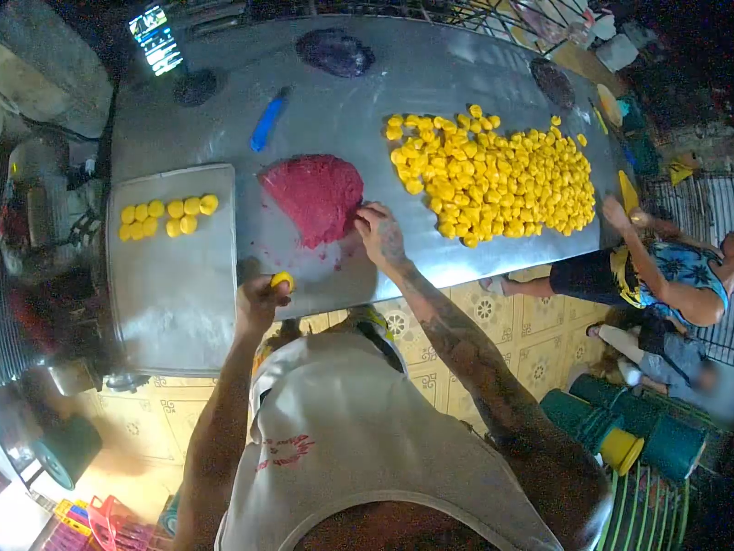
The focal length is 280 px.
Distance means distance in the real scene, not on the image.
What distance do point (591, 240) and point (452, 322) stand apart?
761mm

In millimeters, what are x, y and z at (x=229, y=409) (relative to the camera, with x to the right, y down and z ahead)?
(-197, 199, 346)

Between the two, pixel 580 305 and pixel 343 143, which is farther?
pixel 580 305

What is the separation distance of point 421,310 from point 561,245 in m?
0.596

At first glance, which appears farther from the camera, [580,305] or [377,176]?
[580,305]

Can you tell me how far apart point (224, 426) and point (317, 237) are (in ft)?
1.322

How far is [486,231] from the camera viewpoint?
64.1 centimetres

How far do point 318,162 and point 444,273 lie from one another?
382 mm

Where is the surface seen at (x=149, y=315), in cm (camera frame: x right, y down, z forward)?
(-47.8, 8.8, 48.3)

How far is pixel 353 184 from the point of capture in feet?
1.903

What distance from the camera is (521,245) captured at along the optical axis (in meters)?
0.686

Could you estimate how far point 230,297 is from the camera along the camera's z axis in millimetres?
536

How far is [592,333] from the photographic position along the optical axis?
165.8cm

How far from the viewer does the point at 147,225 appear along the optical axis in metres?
0.464

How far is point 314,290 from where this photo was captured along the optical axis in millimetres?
605

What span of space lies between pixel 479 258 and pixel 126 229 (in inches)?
32.79

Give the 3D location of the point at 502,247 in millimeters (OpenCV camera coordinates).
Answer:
(350, -73, 667)

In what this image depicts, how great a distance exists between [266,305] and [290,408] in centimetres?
19.4

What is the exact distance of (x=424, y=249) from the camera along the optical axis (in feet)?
2.085

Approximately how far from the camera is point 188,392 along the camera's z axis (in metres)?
1.226
